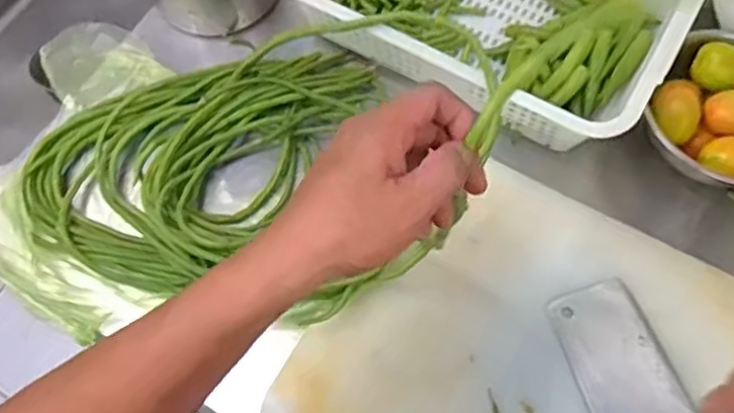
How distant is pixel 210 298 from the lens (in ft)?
1.210

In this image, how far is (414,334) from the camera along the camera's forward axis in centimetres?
61.8

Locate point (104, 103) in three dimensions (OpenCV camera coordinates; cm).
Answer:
(-28.4, -11.0, 72.7)

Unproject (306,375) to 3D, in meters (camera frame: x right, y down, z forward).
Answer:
(-0.054, 0.148, 0.609)

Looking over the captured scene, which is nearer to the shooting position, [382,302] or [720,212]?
[382,302]

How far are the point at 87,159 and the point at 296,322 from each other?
0.977 feet

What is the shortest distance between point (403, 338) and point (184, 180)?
0.267 m

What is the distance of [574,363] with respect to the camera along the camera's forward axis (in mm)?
626

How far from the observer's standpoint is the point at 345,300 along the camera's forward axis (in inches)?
24.07

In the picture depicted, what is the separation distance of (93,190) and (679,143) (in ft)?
1.924

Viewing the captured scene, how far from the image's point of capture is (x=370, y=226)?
14.19 inches

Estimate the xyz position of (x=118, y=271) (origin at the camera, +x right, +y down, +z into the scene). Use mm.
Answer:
(-244, 64, 668)

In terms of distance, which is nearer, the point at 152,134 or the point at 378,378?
the point at 378,378

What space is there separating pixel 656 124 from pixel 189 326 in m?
0.496

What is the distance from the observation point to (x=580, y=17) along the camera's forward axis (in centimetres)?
73.3

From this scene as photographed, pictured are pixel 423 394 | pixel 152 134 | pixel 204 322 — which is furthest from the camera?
pixel 152 134

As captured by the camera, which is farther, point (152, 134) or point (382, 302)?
point (152, 134)

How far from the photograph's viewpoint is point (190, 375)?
0.368 metres

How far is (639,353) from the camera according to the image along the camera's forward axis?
61.6cm

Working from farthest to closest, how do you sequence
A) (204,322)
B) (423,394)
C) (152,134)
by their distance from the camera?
(152,134) → (423,394) → (204,322)

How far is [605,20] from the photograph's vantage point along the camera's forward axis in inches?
27.74

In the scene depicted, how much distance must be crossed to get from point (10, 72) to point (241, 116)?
73.4 cm

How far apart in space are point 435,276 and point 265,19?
379 mm
